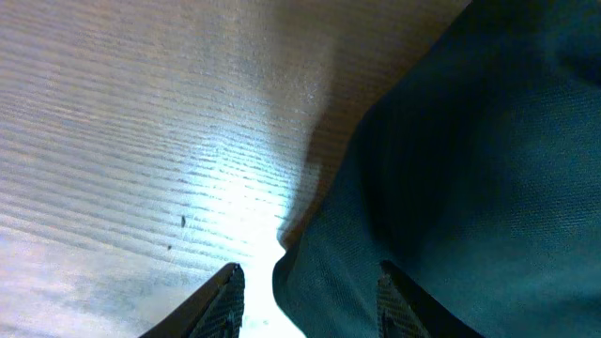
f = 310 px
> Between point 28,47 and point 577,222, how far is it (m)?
roughly 0.23 metres
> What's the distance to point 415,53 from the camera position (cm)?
roughly 15 centimetres
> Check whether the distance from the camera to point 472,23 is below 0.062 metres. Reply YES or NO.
NO
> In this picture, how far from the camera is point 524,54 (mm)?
roughly 99 millimetres
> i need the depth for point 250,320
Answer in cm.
roughly 19 centimetres
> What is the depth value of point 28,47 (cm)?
roughly 15 centimetres
